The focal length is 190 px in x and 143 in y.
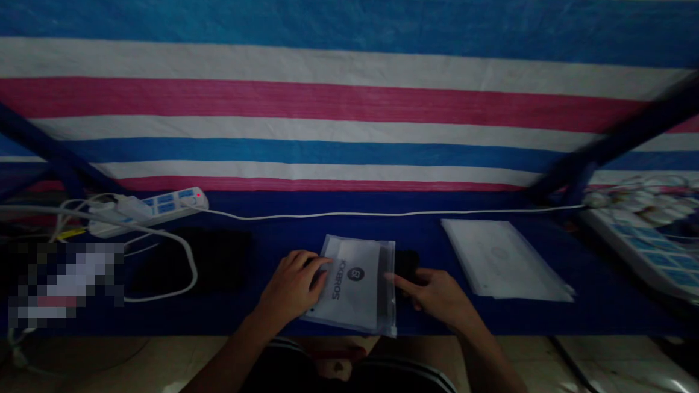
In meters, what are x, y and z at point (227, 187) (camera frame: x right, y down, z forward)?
(-0.336, -0.032, 0.487)

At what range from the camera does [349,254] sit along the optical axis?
36.7 cm

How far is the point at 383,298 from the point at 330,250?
142mm

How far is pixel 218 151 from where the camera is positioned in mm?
418

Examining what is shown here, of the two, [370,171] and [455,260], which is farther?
[370,171]

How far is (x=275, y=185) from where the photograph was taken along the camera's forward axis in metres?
0.507

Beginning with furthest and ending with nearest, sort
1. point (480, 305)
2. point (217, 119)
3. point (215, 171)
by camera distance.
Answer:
point (480, 305) > point (215, 171) > point (217, 119)

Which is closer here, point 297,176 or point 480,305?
point 297,176

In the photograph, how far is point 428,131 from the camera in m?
0.442

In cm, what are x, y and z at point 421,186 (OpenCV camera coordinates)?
(19.3, -3.3, 57.2)

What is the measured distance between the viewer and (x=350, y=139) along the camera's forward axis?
435 millimetres

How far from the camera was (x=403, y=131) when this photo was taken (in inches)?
17.27

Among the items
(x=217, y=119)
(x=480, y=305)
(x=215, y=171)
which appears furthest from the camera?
(x=480, y=305)

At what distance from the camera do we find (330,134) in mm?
426

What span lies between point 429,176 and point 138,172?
749 mm

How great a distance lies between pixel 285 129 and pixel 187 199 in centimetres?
31.2

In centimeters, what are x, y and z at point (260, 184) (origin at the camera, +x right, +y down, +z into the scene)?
(-24.5, -4.3, 50.0)

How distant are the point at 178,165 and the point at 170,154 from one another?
1.45 inches

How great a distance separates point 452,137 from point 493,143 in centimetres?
10.0

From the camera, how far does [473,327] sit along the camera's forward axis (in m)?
0.237

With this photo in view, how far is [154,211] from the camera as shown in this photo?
1.202 feet

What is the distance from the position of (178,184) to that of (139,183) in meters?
0.098

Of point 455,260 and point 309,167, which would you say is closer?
point 455,260
